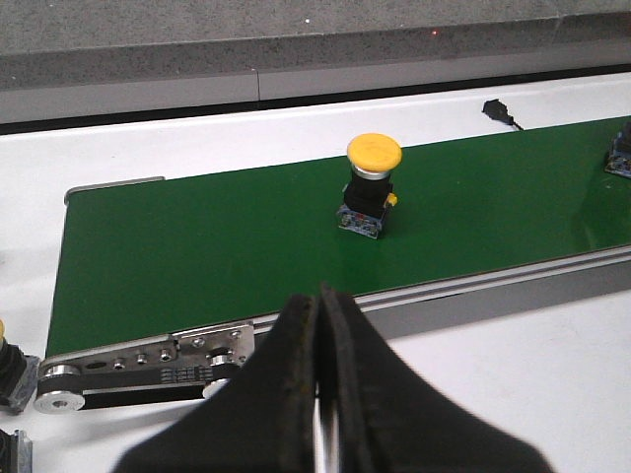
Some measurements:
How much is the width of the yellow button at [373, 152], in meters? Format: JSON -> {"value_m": 0.036}
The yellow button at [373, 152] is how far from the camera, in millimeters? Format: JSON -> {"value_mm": 322}
